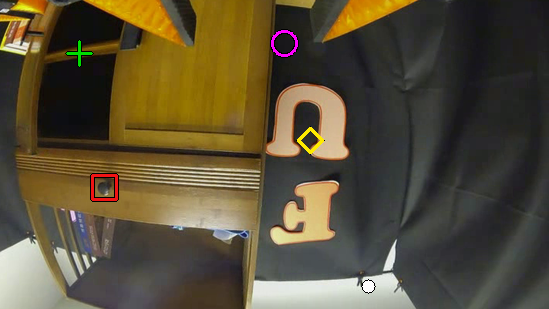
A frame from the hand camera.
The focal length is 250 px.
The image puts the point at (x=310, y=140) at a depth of 878 mm.
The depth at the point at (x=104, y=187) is 350 mm.
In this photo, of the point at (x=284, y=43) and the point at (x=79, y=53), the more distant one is the point at (x=284, y=43).
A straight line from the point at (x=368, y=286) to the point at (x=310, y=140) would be 1230 mm long.
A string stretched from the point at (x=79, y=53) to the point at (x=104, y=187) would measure 329 mm.
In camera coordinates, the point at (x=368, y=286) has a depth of 1318 mm.
